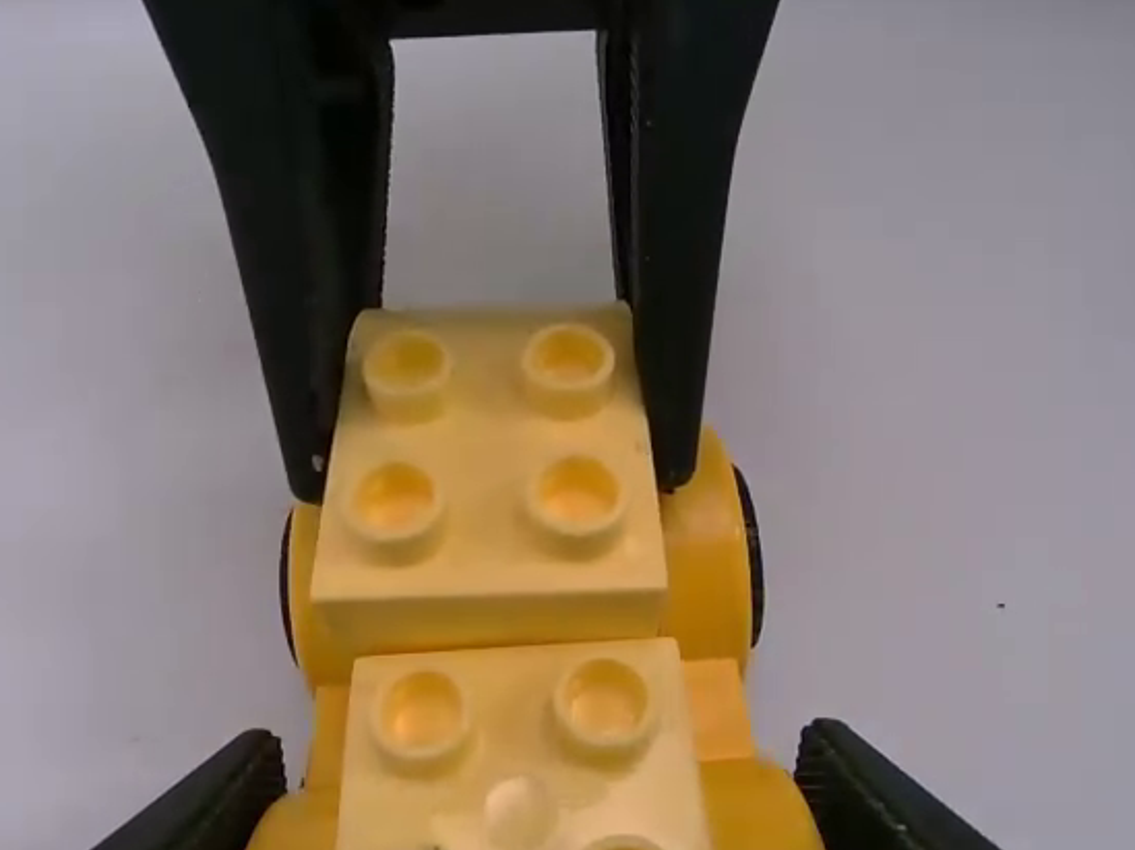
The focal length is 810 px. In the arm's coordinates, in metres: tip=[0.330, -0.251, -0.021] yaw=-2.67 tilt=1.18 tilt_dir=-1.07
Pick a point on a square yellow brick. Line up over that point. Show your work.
Square yellow brick: pixel (519, 805)
Going straight down, the gripper lands at: (540, 772)
Error right in the image ≈ -0.001 m
Error up in the image ≈ -0.012 m
Image right, in the arm's axes = (cos(yaw), sin(yaw)) = (cos(-2.67), sin(-2.67)) = (-0.891, -0.454)
Image up, in the arm's axes = (-sin(yaw), cos(yaw)) = (0.454, -0.891)
Move = error right × image right + error up × image up = -0.001 × (-0.891, -0.454) + (-0.012) × (0.454, -0.891) = (-0.005, 0.011) m
Goal = tip + move = (0.330, -0.251) + (-0.005, 0.011) = (0.325, -0.240) m
Distance to move = √((-0.005)² + 0.011²) = 0.012 m
Lined up to begin with (within 0.02 m)? 0.012 < 0.02, so yes
